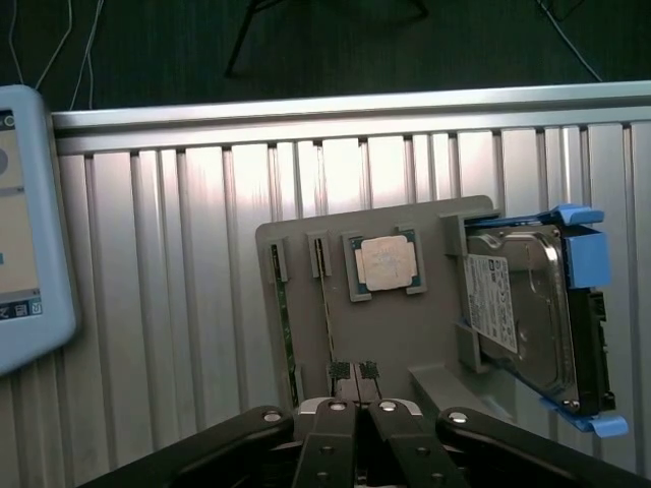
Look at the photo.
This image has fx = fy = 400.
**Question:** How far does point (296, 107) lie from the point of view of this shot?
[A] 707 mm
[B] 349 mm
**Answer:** B

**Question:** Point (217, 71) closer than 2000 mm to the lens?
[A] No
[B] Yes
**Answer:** B

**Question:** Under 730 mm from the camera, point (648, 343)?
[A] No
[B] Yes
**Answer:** B

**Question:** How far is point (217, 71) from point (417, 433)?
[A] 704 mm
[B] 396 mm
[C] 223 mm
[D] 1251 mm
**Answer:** D

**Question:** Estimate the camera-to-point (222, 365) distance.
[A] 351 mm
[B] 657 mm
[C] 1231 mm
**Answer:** A

